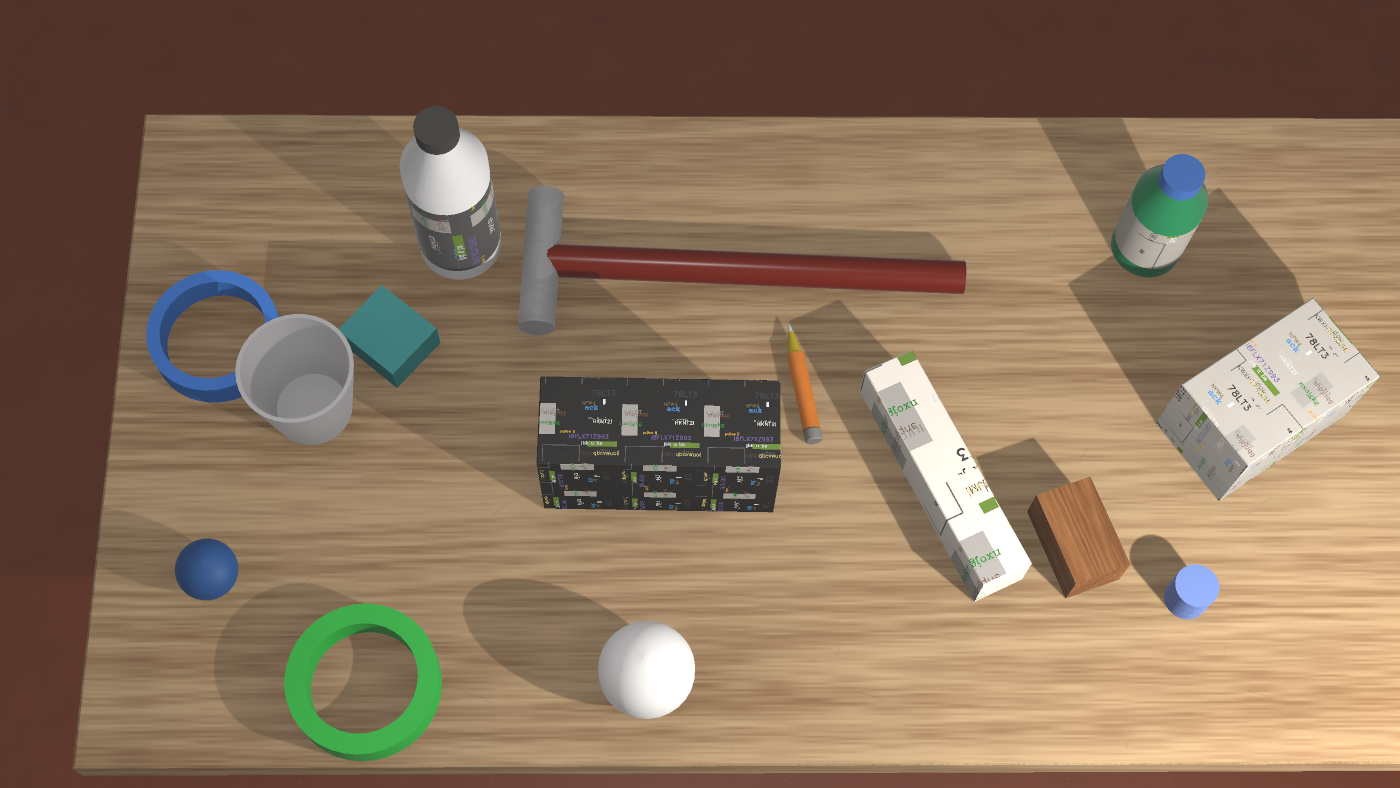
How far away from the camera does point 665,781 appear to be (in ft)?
6.377

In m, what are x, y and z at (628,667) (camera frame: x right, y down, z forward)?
(-0.047, 0.180, 1.290)

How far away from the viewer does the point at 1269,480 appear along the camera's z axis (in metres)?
1.414

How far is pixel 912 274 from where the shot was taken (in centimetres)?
144.2

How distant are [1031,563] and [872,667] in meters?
0.131

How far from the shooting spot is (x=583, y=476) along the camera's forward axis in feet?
4.362

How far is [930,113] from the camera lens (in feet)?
7.314

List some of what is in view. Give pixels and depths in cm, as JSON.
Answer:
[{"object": "ball", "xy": [646, 669], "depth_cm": 128.8}]

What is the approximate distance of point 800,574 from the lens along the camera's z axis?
1.382m

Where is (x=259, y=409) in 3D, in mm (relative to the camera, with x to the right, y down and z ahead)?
(-301, 11, 1337)

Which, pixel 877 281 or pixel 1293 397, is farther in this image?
pixel 877 281

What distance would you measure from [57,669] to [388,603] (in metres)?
0.755

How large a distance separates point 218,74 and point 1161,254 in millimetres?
1220

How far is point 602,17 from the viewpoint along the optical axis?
2.268 meters

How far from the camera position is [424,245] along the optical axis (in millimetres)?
1427

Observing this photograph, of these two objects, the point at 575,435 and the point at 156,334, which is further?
the point at 156,334

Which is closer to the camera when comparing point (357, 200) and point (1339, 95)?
point (357, 200)

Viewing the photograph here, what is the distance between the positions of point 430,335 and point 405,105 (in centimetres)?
86.5
